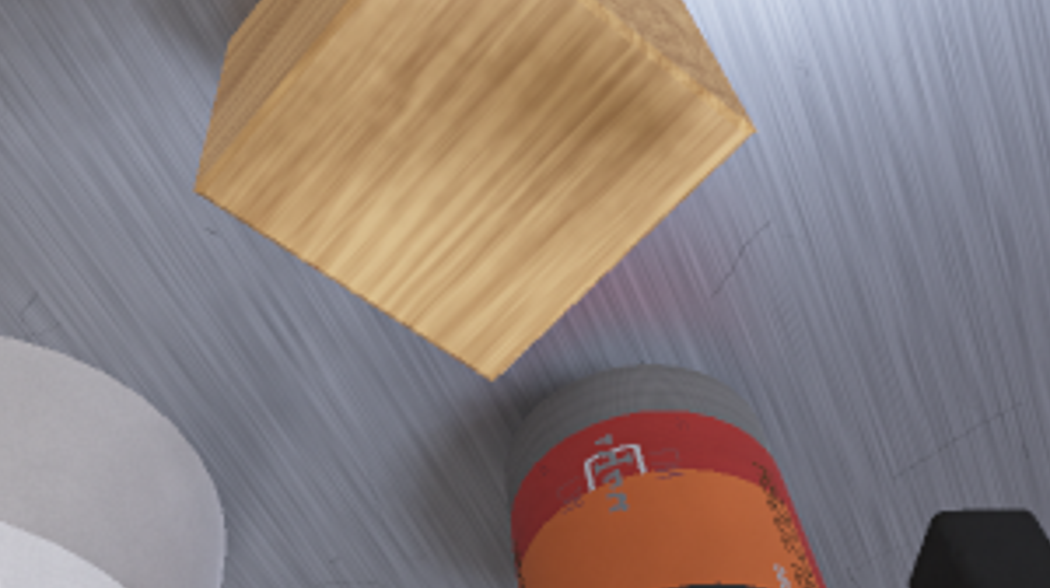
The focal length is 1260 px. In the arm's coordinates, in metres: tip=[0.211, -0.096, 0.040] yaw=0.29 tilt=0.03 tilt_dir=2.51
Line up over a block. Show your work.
Block: pixel (463, 96)
Going straight down, the gripper lands at: (428, 158)
Offset right in the image ≈ 0.004 m
Offset up in the image ≈ 0.010 m
Image right, in the arm's axes = (cos(yaw), sin(yaw)) = (cos(0.29), sin(0.29)) = (0.958, 0.286)
Image up, in the arm's axes = (-sin(yaw), cos(yaw)) = (-0.286, 0.958)
Move = offset right × image right + offset up × image up = 0.004 × (0.958, 0.286) + 0.010 × (-0.286, 0.958) = (0.001, 0.011) m
Target = tip + move = (0.211, -0.096) + (0.001, 0.011) = (0.212, -0.085) m
Length of the move = √(0.001² + 0.011²) = 0.011 m
Lined up to begin with (within 0.02 m)? 0.011 < 0.02, so yes
